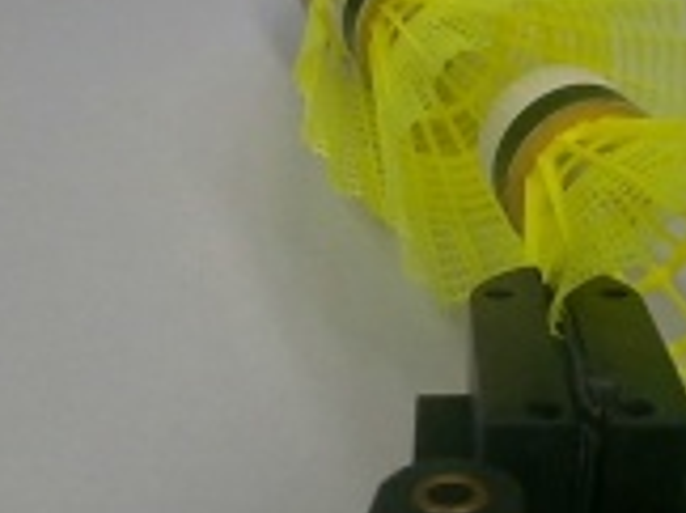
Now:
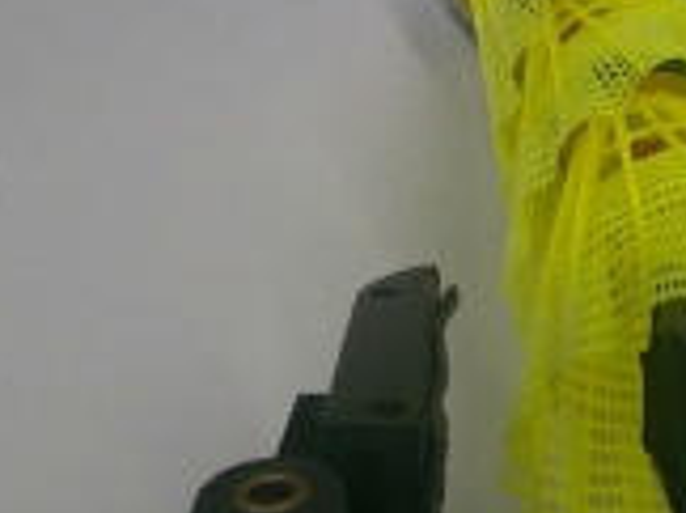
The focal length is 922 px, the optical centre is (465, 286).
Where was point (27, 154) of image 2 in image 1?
out of view
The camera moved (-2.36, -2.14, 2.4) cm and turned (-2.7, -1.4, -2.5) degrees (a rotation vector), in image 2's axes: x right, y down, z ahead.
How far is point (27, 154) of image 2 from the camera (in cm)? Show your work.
In image 1: out of view, so can't triangulate
Estimated depth ≈ 17.0 cm
